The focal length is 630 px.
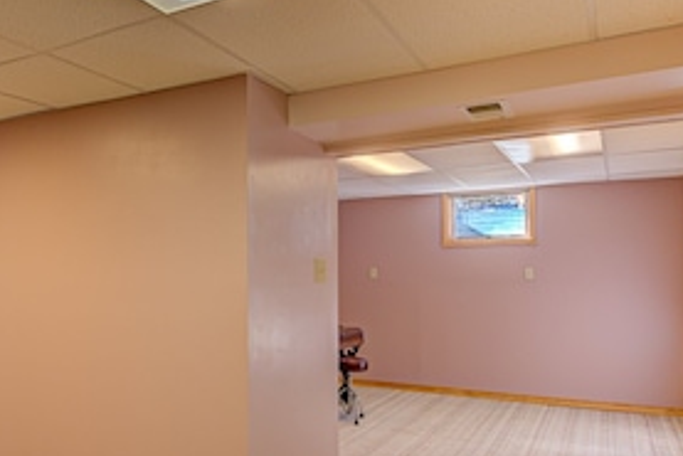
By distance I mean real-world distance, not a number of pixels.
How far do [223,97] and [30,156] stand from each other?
124 cm

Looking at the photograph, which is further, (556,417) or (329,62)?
(556,417)

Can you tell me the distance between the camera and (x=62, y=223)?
3144 millimetres

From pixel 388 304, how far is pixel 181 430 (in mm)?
5023

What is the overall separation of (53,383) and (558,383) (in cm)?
530

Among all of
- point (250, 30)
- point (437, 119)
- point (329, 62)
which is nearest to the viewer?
point (250, 30)

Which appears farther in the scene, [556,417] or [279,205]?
[556,417]

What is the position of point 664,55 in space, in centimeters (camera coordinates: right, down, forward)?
(110, -61, 268)

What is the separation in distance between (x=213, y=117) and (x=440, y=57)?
984 millimetres

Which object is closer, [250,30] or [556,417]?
[250,30]

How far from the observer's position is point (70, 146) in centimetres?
315

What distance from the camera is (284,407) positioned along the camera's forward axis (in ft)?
10.0

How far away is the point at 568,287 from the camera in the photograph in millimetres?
7016

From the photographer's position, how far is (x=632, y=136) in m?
4.52

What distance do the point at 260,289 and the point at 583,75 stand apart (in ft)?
5.03

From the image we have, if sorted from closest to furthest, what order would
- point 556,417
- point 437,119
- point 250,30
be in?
point 250,30 → point 437,119 → point 556,417

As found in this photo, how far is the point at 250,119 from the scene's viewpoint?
2830 mm

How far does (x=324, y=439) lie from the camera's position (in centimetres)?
350

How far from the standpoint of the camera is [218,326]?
2.80 m

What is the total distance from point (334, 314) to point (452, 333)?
12.7ft

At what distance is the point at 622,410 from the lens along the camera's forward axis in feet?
21.8

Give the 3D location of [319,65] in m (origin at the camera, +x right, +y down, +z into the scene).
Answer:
(-0.13, -0.68, 2.80)

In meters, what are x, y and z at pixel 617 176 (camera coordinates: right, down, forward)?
(2.37, -0.43, 6.57)
